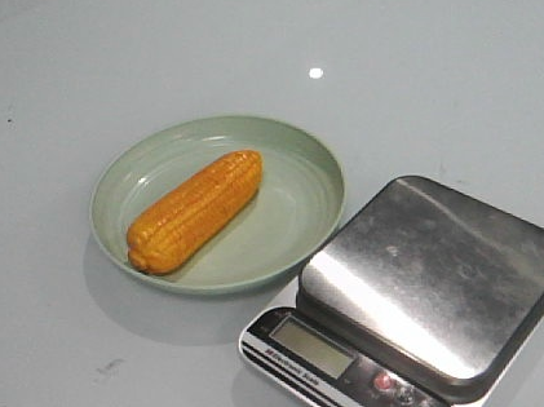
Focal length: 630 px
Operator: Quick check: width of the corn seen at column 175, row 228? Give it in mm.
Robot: About 42 mm
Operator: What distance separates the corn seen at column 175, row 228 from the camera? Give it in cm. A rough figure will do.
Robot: About 45 cm
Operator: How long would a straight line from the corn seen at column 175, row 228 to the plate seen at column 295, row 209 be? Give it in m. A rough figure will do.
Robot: About 0.10 m
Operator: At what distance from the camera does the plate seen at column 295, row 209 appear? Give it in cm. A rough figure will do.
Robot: About 50 cm
